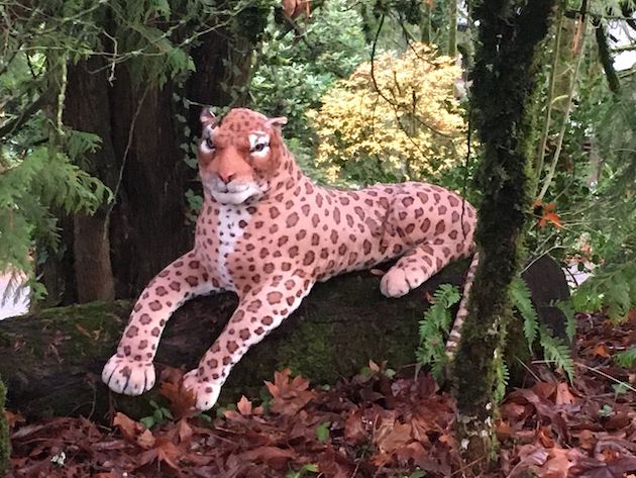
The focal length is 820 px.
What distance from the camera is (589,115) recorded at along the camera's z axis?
3.93 m

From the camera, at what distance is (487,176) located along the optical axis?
2.29 meters

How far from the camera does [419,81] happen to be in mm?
6570

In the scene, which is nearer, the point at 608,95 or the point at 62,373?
the point at 62,373

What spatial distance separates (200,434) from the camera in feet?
9.89

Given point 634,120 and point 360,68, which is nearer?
point 634,120

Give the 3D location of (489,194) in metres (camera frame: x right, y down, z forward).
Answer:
(0.49, -0.13, 2.32)

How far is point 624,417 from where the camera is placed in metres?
3.15

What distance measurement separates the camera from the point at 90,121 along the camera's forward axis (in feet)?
14.4

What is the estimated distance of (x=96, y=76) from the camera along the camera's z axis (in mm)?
4340

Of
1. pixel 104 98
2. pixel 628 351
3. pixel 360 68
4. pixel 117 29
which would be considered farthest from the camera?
pixel 360 68

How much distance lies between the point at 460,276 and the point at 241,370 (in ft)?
3.41

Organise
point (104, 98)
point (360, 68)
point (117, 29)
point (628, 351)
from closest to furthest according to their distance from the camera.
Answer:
point (628, 351)
point (117, 29)
point (104, 98)
point (360, 68)

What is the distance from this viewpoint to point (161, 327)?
3.20m

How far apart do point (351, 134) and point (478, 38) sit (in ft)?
14.9

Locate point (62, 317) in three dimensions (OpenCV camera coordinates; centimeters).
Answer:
(-104, 32, 332)

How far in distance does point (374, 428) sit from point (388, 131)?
412cm

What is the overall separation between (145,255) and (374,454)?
222 cm

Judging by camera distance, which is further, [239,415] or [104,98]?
[104,98]

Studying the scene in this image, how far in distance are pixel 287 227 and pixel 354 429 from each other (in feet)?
2.70

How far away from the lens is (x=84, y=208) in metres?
4.20

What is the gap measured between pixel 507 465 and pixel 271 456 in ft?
2.53

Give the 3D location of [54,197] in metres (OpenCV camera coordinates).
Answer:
(-1.08, -0.17, 3.33)
